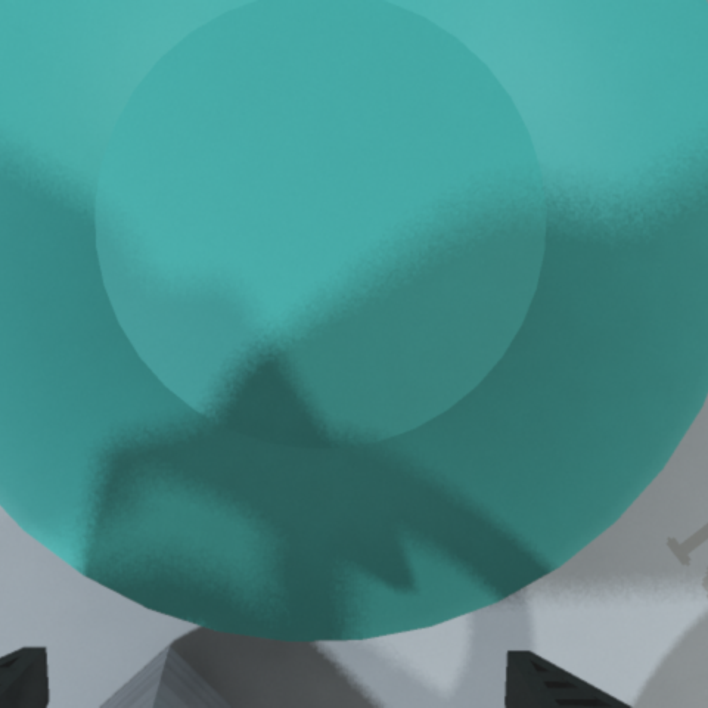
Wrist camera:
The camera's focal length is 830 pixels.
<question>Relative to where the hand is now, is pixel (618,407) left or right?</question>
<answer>Right.</answer>
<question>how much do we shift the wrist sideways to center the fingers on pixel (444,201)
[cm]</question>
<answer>Right 2.9 cm.</answer>
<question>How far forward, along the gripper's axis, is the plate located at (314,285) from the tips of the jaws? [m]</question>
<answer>Roughly 0.029 m.</answer>
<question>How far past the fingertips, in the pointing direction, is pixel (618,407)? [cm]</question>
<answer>Roughly 2.3 cm.</answer>
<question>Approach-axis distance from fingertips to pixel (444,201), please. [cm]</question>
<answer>Roughly 3.2 cm.</answer>
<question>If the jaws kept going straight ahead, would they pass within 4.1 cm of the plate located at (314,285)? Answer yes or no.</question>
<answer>No.</answer>
